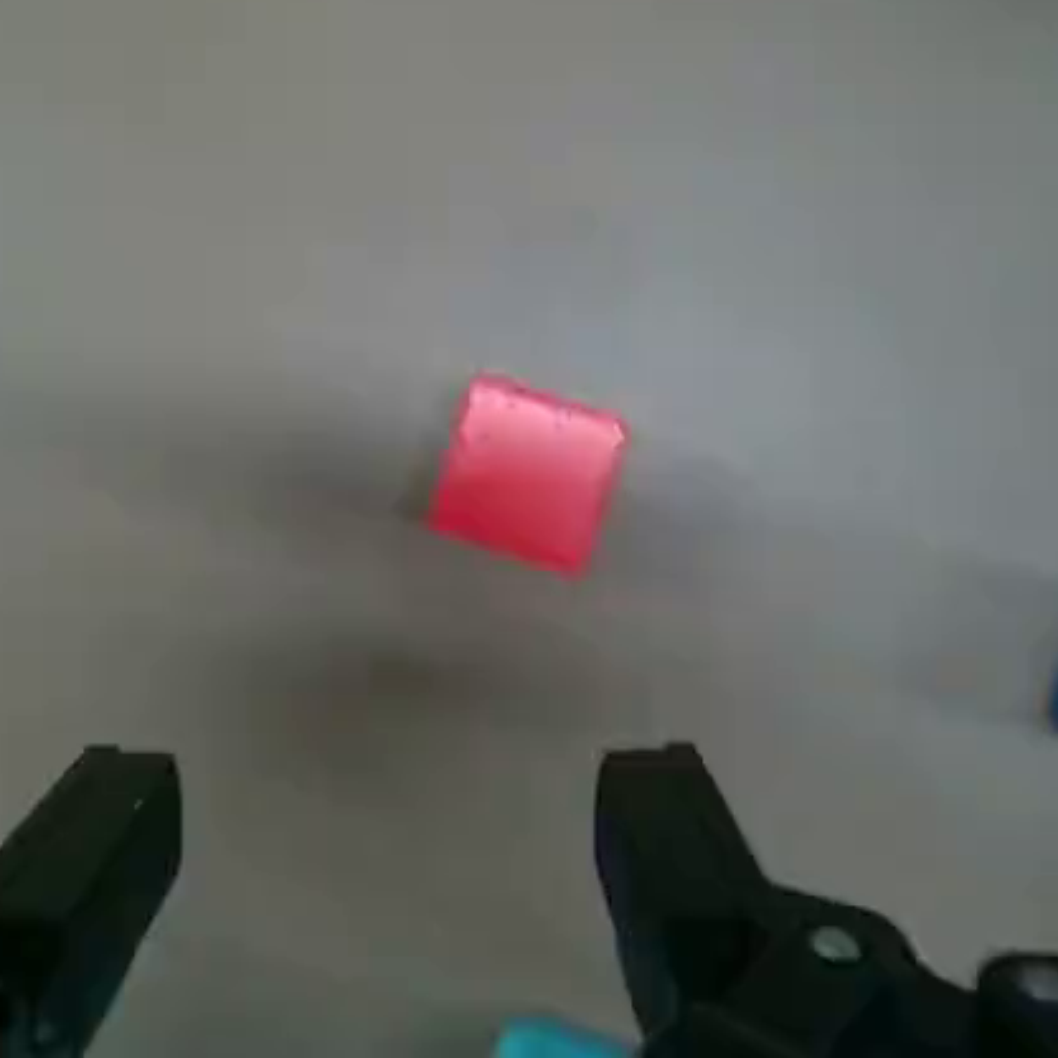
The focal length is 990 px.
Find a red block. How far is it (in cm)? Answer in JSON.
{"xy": [531, 463], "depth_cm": 29.9}
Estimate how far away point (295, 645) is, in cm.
35.1
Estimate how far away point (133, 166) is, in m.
0.347
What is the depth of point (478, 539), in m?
0.302
